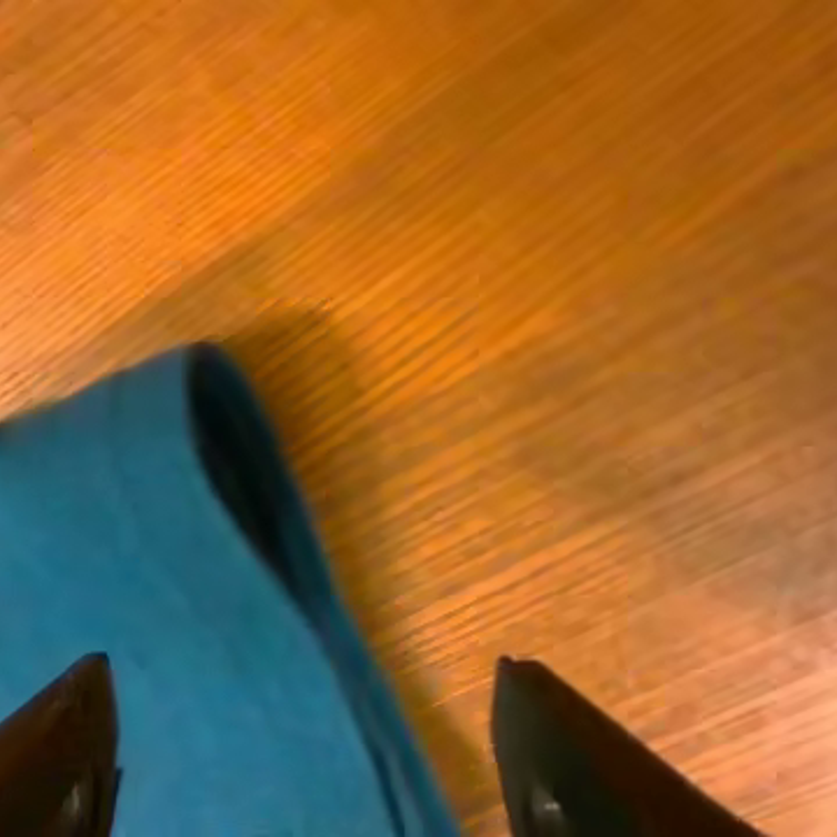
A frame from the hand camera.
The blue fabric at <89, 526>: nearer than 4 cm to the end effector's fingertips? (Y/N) N
